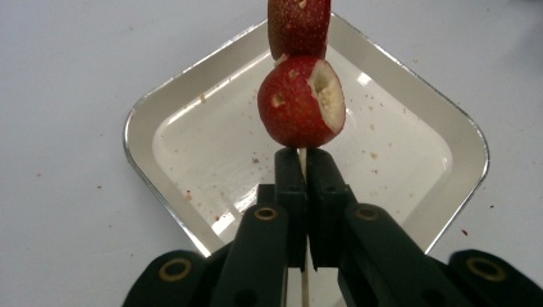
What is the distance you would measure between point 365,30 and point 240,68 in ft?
0.326

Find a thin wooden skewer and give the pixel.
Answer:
[304,283]

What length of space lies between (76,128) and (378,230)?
0.165m

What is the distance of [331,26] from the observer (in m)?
0.181

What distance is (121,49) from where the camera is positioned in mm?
177

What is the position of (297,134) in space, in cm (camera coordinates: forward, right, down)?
(8.3, 0.8, -0.5)

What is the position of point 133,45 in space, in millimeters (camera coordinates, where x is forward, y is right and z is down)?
(179, -89, -70)

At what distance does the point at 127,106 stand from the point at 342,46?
14.0 centimetres

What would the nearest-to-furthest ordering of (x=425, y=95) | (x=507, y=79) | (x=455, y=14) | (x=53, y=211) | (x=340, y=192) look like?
(x=340, y=192)
(x=53, y=211)
(x=425, y=95)
(x=507, y=79)
(x=455, y=14)

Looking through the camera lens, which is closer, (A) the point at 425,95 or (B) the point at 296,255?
(B) the point at 296,255

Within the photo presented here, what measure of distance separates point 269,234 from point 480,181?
0.428 ft

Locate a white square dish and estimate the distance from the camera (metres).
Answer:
(411, 159), 0.158 metres

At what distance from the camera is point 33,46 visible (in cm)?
17.4

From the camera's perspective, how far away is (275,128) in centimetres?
8.5

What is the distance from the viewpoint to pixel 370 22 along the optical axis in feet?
0.671

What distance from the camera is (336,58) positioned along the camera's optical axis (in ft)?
0.603

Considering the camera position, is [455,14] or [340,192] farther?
[455,14]

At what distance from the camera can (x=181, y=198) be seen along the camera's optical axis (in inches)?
5.45

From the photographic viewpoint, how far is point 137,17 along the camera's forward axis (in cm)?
18.9
